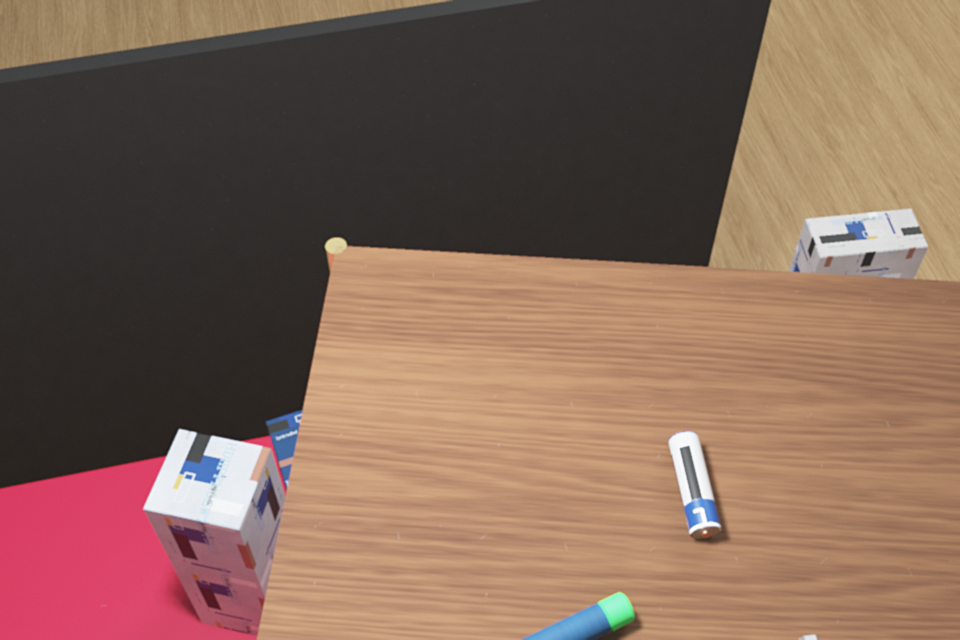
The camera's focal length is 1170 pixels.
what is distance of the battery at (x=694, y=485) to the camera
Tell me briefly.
It's 54.0 cm away.
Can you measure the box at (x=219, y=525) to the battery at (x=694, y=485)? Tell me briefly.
Around 34.7 cm, point to point.
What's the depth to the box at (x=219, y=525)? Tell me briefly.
It's about 75.4 cm away.
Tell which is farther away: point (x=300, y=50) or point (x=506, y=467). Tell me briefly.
That's point (x=300, y=50).
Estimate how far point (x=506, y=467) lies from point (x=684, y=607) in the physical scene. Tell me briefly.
10.6 cm or so.
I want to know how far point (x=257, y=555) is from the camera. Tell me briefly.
About 80.2 cm.
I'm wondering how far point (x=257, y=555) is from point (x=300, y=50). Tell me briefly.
Just about 53.5 cm.
